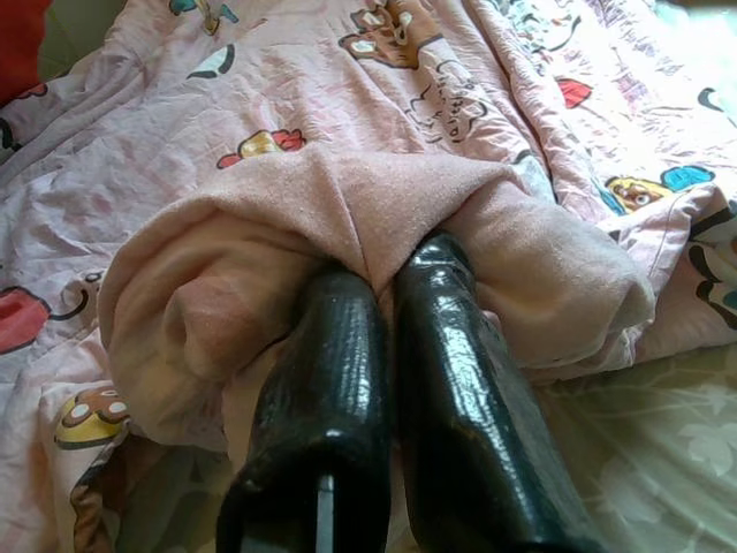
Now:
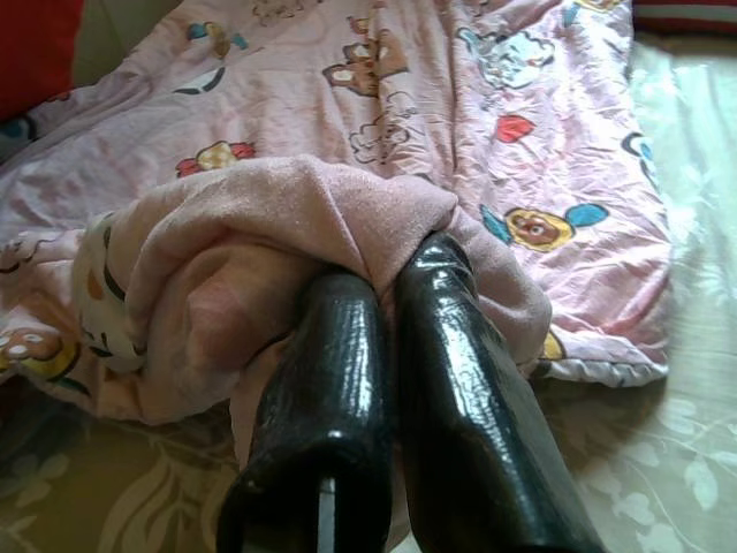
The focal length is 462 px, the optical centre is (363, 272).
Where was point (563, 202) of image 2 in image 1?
[654, 167]
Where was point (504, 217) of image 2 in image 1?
[606, 188]
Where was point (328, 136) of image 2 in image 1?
[383, 115]
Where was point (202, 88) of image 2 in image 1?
[217, 69]
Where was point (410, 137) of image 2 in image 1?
[488, 110]
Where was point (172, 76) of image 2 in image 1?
[173, 58]
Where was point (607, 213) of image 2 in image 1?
[712, 174]
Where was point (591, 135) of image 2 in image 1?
[658, 94]
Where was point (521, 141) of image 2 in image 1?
[583, 105]
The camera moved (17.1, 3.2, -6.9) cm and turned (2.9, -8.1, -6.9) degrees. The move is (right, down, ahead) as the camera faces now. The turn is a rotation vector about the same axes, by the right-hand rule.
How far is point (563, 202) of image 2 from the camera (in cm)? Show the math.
In image 1: (654, 167)
Lens distortion: small
Corrected for the turn = (654, 167) rotated by (-2.9, 8.1, 6.9) degrees = (762, 224)
Disparity in x = 762 - 563 = 199 px
Pixels from centre = 762 - 363 = 399 px
Depth = (focal length × move right - pixels from centre × move ahead) / disparity = (462 × 17.1 - 399 × (-6.9)) / 199 = (7900.2 - (-2753.1)) / 199 = 10653.3 / 199 = 53.5 cm
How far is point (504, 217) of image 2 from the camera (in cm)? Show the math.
In image 1: (606, 188)
Lens distortion: small
Corrected for the turn = (606, 188) rotated by (-2.9, 8.1, 6.9) degrees = (703, 242)
Disparity in x = 703 - 504 = 199 px
Pixels from centre = 703 - 363 = 340 px
Depth = (focal length × move right - pixels from centre × move ahead) / disparity = (462 × 17.1 - 340 × (-6.9)) / 199 = (7900.2 - (-2346)) / 199 = 10246.2 / 199 = 51.5 cm
